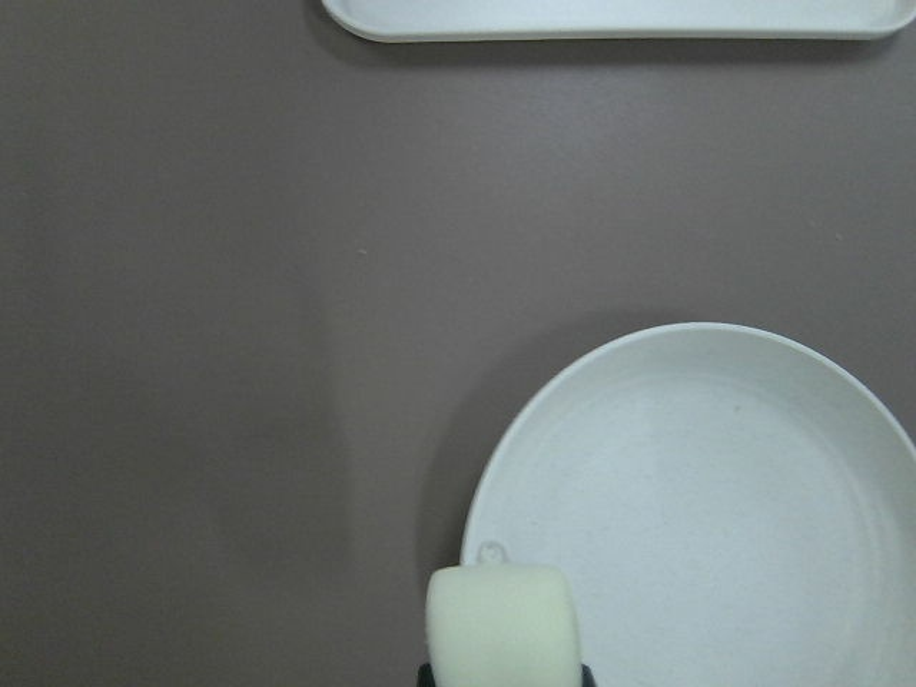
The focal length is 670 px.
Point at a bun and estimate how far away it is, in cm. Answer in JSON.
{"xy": [501, 624], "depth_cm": 12.7}
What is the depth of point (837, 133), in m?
0.322
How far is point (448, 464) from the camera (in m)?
0.275
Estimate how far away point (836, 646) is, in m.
0.271
